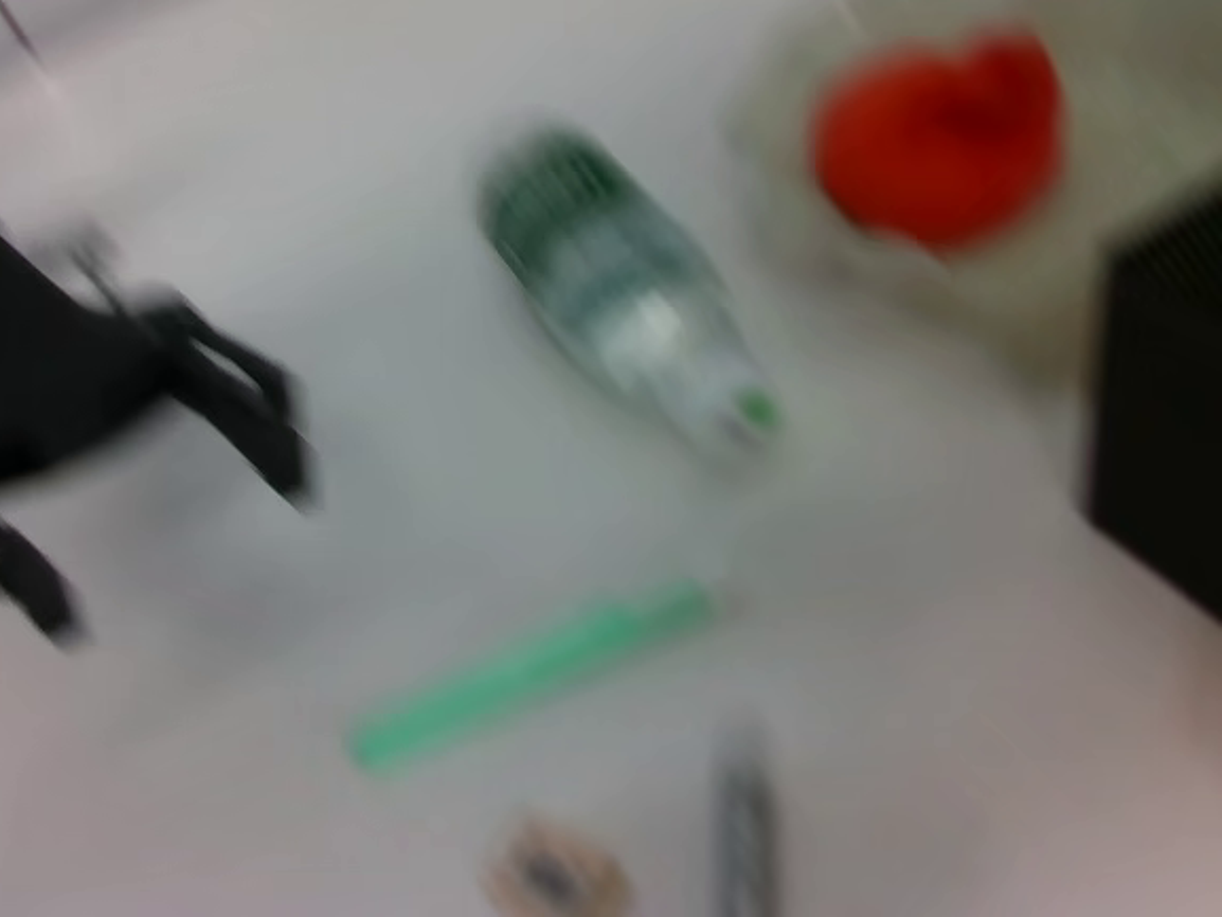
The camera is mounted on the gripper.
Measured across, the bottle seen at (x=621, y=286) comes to 6 centimetres.
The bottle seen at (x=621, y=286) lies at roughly 43 centimetres from the camera.
